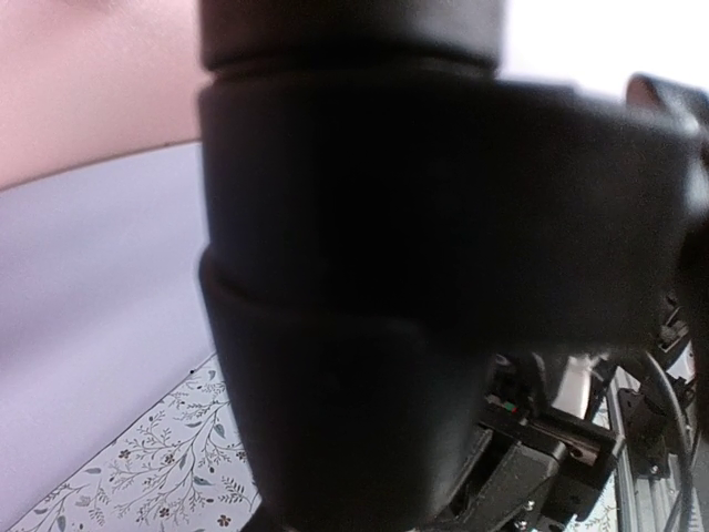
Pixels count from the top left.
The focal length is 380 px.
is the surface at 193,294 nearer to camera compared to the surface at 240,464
No.
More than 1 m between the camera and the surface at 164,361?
No.
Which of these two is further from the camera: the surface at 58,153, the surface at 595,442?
surface at 58,153
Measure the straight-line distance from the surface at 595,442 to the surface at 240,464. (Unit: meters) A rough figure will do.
0.46
